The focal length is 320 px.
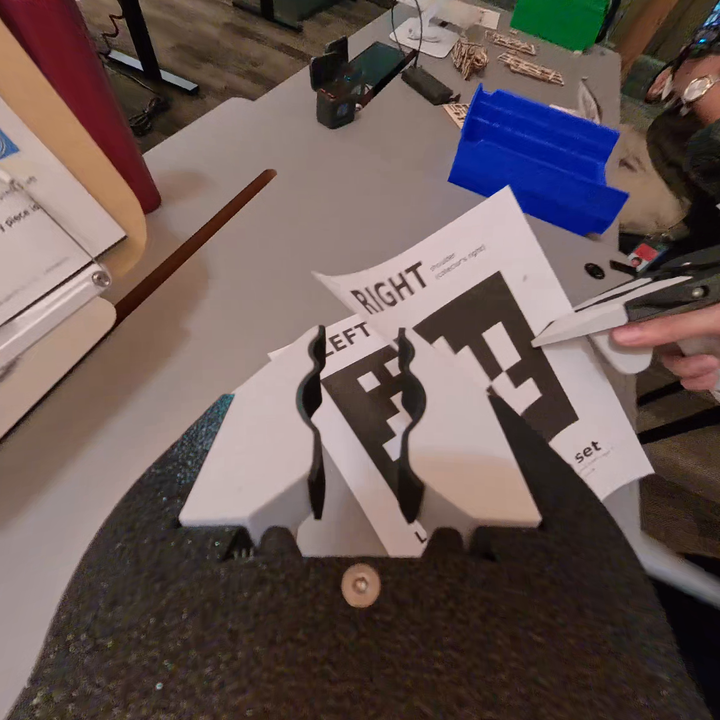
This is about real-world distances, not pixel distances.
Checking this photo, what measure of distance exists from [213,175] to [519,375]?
0.505 meters

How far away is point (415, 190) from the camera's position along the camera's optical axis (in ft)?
1.808

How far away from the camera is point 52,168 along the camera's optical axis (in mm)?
224

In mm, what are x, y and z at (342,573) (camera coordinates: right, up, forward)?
(-3, -34, 51)

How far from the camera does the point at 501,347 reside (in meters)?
0.273

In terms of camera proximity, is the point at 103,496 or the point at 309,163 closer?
the point at 103,496

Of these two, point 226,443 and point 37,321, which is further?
point 37,321

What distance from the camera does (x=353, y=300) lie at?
0.258 m

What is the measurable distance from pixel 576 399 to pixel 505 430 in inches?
10.04

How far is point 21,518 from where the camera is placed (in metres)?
0.255

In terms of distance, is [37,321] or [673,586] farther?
[673,586]

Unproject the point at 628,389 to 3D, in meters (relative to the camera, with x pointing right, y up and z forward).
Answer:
(0.360, -0.040, 0.424)

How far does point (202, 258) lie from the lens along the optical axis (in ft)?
1.341

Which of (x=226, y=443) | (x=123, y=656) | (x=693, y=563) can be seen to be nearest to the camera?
(x=123, y=656)

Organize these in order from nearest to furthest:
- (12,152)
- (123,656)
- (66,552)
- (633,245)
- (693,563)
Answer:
(123,656), (12,152), (66,552), (693,563), (633,245)

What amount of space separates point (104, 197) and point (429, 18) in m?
1.181

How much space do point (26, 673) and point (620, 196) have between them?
845 mm

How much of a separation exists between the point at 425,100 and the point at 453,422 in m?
0.917

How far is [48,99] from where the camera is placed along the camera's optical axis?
8.64 inches

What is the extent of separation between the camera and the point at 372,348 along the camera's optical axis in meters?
0.379

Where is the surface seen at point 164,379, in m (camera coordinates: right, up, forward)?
(-0.197, -0.020, 0.327)

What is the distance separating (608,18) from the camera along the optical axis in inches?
93.94

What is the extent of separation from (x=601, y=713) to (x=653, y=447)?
5.509 feet
